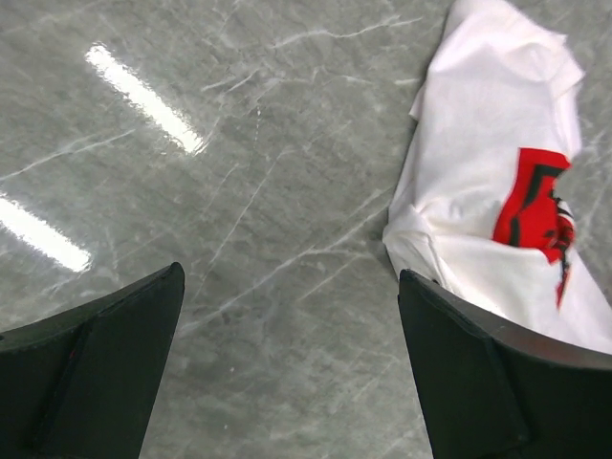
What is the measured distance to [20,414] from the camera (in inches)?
2.60

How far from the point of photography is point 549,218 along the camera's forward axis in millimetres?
232

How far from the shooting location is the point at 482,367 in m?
0.079

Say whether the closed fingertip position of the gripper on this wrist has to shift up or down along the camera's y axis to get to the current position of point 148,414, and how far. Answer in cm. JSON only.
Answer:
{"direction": "down", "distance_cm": 4.0}

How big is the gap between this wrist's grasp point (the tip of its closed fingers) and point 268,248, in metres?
0.121

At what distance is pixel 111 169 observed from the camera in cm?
22.4

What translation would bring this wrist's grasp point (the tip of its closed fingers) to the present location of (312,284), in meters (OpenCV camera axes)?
(0.012, 0.022, 0.136)

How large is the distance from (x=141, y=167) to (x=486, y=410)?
0.220m

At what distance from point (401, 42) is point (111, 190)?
237mm

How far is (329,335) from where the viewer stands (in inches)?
11.69

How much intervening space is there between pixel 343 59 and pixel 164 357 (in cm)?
23.5

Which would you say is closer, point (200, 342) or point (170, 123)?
point (170, 123)

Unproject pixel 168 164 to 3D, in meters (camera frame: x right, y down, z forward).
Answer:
(-0.086, -0.042, 0.236)

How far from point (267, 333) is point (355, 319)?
74mm

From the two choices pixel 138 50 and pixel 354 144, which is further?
pixel 354 144

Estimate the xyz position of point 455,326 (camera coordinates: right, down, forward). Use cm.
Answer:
(3.8, 2.4, 9.3)

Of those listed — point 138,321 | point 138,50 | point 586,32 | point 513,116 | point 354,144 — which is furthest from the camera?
point 586,32

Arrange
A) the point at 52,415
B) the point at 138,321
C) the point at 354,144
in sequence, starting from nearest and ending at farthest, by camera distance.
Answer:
1. the point at 52,415
2. the point at 138,321
3. the point at 354,144

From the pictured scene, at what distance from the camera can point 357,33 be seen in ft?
0.900

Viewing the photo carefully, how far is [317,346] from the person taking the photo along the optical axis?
0.966 ft

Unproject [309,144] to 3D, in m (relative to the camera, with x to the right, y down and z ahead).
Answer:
(0.003, -0.063, 0.271)

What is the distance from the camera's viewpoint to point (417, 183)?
0.271 m

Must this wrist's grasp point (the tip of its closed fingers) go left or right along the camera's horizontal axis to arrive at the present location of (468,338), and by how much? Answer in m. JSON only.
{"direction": "right", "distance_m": 0.044}

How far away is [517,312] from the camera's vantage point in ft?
0.865

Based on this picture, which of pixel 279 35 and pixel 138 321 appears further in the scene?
pixel 279 35

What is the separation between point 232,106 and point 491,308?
0.227m

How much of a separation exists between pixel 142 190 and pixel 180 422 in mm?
161
